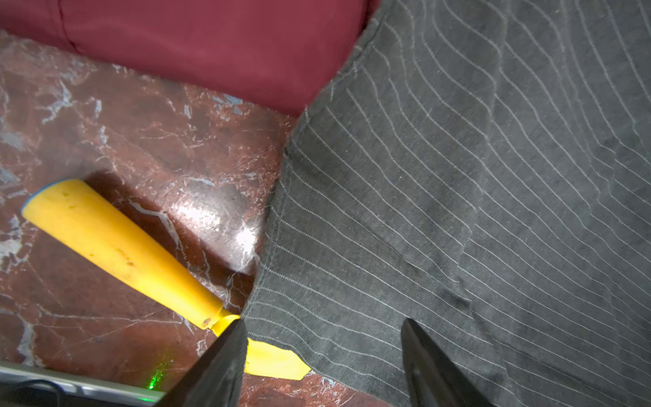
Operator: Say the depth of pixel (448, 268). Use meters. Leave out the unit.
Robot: 0.168
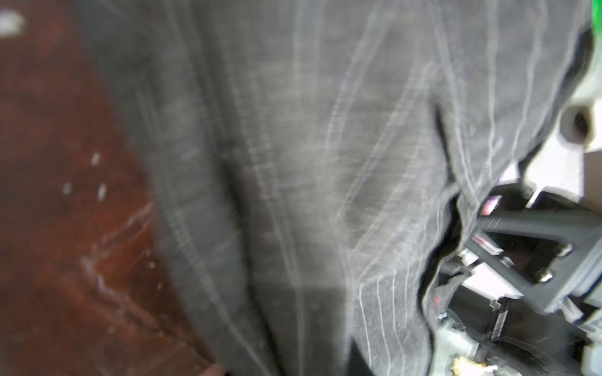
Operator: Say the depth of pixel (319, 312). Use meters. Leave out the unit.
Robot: 0.065
